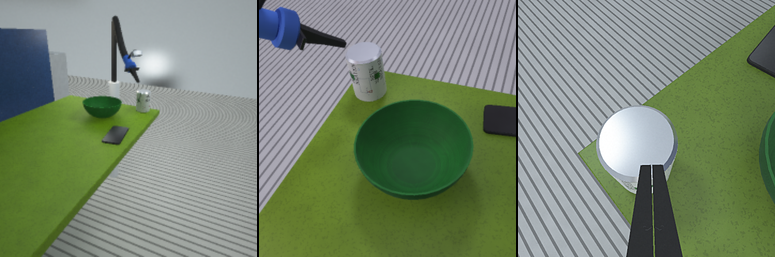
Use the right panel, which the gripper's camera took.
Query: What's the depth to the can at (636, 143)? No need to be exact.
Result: 17 centimeters
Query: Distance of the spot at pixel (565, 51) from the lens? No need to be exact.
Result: 159 centimeters
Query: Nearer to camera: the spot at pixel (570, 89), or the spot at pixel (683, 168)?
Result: the spot at pixel (683, 168)
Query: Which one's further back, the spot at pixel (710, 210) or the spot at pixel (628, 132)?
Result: the spot at pixel (710, 210)
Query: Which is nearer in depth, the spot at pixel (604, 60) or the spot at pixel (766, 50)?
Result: the spot at pixel (766, 50)
